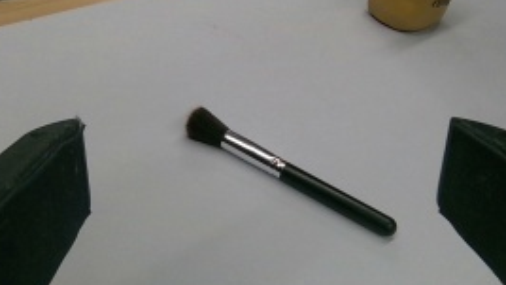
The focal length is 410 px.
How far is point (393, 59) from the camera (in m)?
0.38
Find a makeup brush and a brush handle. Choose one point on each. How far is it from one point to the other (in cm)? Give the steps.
Makeup brush: at (208, 131), depth ≈ 28.2 cm
Brush handle: at (295, 176), depth ≈ 25.9 cm
Gap across the image ≈ 6.2 cm
Depth gap = 28.2 − 25.9 = 2.3 cm
Distance = √(gap across the image² + depth gap²) = √(6.2² + 2.3²) = 6.6 cm
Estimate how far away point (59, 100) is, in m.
0.31
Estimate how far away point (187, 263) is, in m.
0.22
